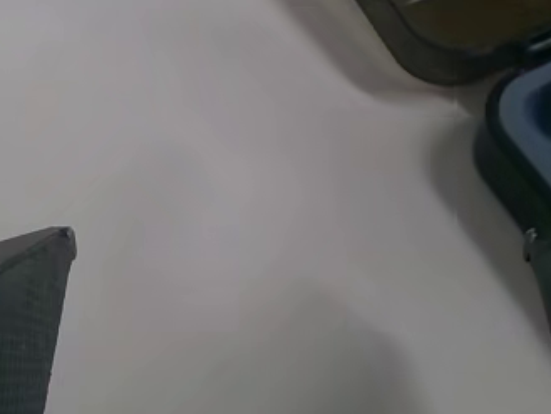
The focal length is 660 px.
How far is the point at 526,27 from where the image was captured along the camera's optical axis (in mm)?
158

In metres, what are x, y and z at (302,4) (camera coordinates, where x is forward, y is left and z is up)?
(0.176, -0.007, 0.054)

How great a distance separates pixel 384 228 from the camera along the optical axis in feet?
0.47

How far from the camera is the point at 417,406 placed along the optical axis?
12.2 cm

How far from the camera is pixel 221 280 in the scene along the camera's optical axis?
135mm

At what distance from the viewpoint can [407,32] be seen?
0.15m

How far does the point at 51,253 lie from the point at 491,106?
97mm

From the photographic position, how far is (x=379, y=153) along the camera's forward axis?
15.2 cm

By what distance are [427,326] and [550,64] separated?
0.208 feet

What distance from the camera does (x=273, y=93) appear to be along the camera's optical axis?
162mm

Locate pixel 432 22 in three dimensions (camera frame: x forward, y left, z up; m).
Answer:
(0.163, -0.038, 0.045)

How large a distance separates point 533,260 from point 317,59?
0.08 m

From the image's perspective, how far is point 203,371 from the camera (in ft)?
0.41

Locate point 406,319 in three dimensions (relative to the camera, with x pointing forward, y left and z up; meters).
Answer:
(0.131, -0.025, -0.022)

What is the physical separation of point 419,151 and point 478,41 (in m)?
0.03

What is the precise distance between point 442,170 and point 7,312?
0.10 meters

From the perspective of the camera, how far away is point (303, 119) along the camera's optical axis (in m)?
0.16
